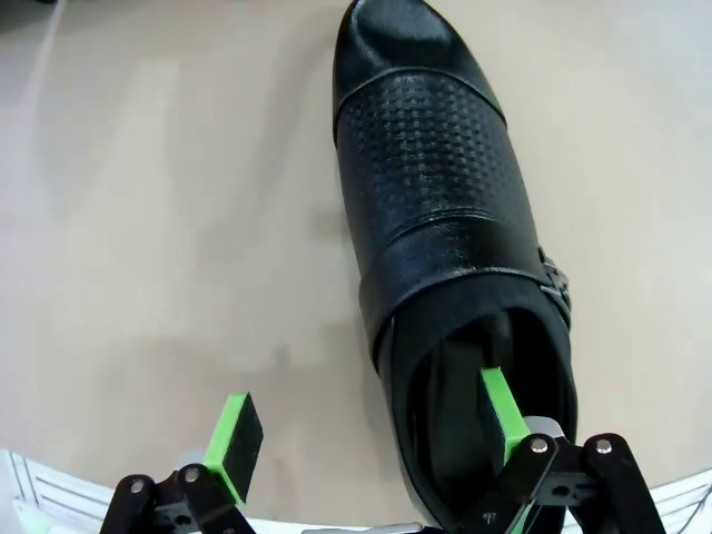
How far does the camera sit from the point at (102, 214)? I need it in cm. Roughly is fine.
around 20 centimeters
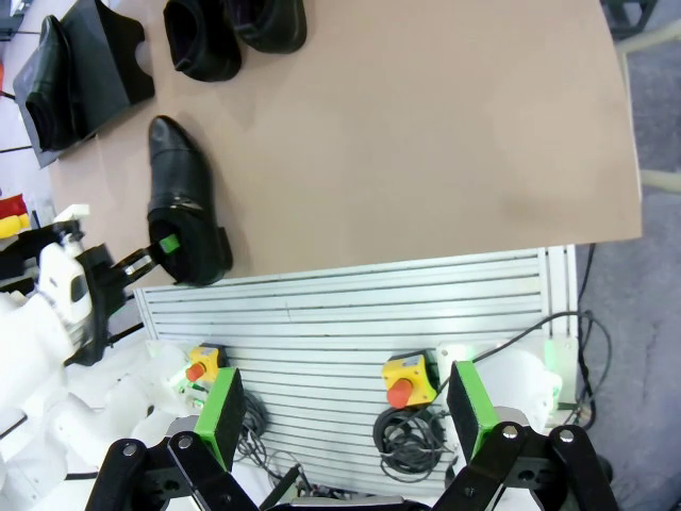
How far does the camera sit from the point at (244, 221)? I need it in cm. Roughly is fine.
around 57 centimeters
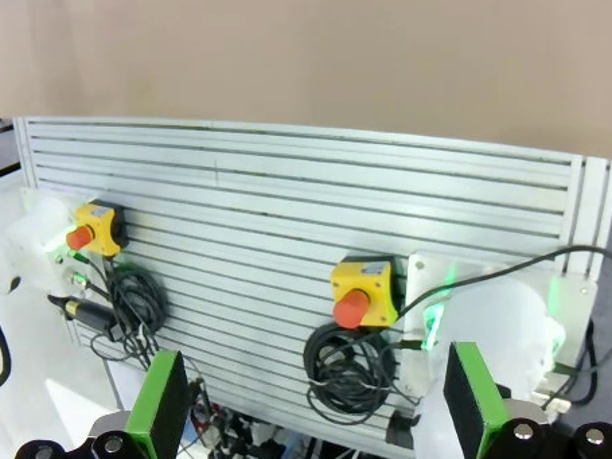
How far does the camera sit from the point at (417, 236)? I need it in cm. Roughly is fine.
around 60 centimeters
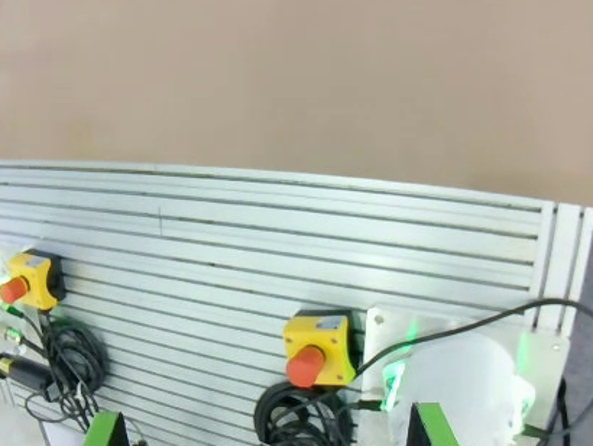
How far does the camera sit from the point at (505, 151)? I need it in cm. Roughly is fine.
around 38 centimeters
